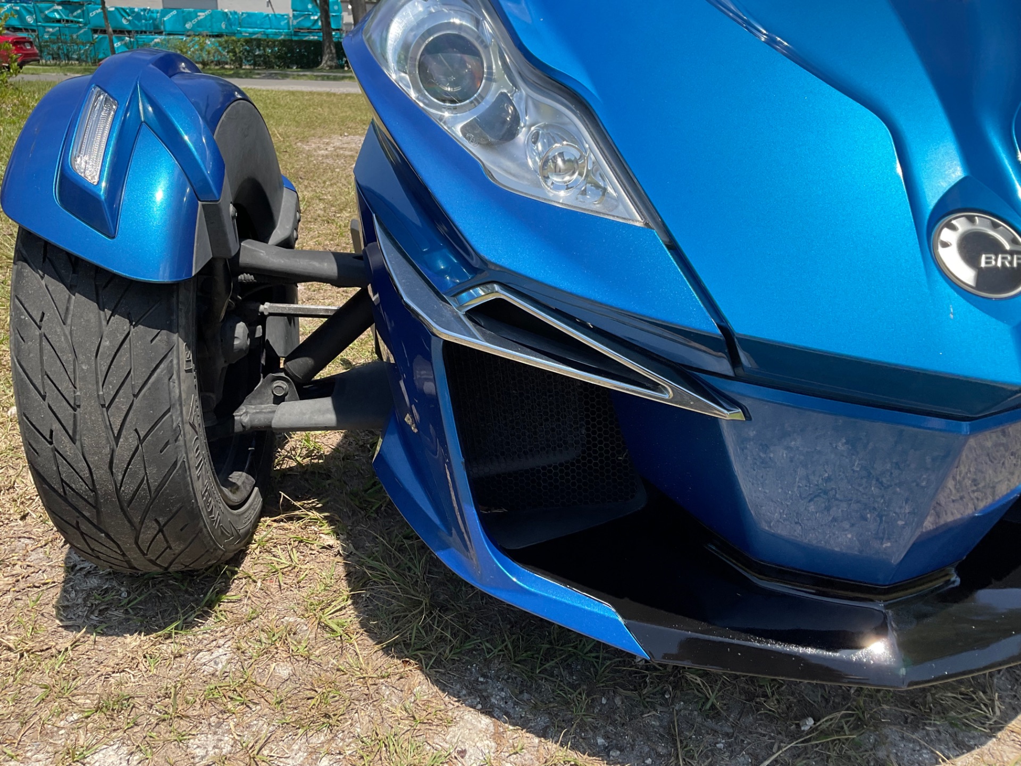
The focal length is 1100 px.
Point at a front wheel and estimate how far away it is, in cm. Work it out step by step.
Location: (136, 410)
Edge pixels: (23, 230), (200, 567)
Size in the image = sqrt((200 - 23)**2 + (567 - 230)**2) = 381 px
Physical size ~ 42.3 cm
Distance = focal length * physical size / size in the image = 1100 * 42.3 / 381 = 122.1 cm
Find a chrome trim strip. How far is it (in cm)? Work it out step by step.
Location: (508, 348)
Edge pixels: (391, 278), (743, 419)
Size in the image = sqrt((743 - 391)**2 + (419 - 278)**2) = 379 px
Physical size ~ 35.5 cm
Distance = focal length * physical size / size in the image = 1100 * 35.5 / 379 = 103.0 cm
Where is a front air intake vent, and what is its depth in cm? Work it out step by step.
Location: (537, 449)
Edge pixels: (445, 345), (604, 521)
Size in the image = sqrt((604 - 445)**2 + (521 - 345)**2) = 237 px
Physical size ~ 27.1 cm
Distance = focal length * physical size / size in the image = 1100 * 27.1 / 237 = 125.8 cm
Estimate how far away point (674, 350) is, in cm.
100.4
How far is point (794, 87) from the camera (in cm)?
102.2
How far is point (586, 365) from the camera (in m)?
1.026
